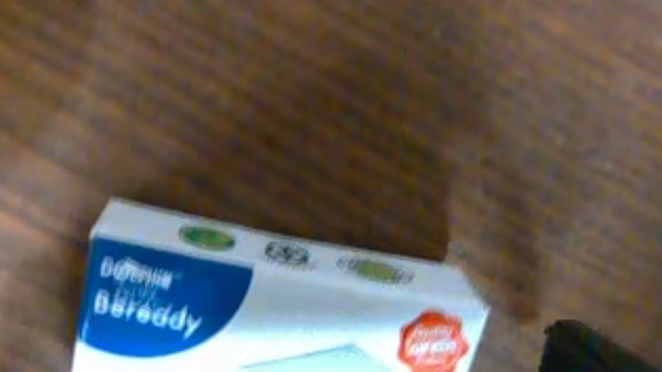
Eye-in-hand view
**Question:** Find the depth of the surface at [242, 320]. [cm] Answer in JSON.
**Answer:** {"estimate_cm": 9}

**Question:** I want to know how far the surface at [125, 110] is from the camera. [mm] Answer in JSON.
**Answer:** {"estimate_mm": 96}

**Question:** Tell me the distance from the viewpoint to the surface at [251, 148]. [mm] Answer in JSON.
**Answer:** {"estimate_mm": 99}

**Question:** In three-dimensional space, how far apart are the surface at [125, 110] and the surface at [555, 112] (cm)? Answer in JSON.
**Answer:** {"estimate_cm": 6}

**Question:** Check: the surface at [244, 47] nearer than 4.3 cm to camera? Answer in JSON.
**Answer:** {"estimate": false}

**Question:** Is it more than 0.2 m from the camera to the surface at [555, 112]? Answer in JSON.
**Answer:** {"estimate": false}

